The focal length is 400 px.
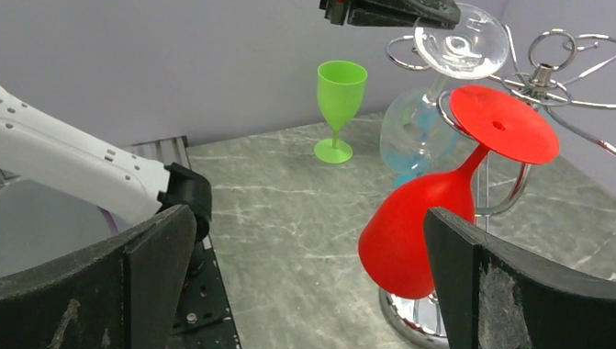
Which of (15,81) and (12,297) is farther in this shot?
(15,81)

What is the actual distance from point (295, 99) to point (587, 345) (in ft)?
2.526

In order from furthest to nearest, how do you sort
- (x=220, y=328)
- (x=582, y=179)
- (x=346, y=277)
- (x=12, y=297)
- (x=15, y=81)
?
(x=582, y=179) > (x=15, y=81) > (x=346, y=277) > (x=220, y=328) > (x=12, y=297)

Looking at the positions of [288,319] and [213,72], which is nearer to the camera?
[288,319]

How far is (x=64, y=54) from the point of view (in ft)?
1.963

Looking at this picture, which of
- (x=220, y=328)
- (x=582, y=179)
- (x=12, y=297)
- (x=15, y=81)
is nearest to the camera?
(x=12, y=297)

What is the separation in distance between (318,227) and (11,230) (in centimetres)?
44.1

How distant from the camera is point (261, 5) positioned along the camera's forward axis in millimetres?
658

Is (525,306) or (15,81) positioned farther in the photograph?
(15,81)

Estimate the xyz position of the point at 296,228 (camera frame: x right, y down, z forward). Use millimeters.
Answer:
(-18, 82, 615)

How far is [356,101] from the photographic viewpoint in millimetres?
658

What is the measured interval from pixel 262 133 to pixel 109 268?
0.740 metres

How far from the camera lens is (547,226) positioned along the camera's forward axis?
64.2 cm

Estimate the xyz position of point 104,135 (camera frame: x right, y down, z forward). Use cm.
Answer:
(-35.5, -6.8, 70.5)

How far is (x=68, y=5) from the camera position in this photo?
1.834ft

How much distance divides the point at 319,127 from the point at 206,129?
0.734 ft

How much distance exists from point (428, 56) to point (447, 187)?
9.8cm

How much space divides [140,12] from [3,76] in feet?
0.717

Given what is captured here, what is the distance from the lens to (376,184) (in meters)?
0.700

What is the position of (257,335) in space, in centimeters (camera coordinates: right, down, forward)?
(-6.0, 19.4, 48.5)

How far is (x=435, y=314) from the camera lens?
490 millimetres

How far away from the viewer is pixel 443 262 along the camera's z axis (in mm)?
123

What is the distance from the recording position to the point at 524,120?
0.851ft
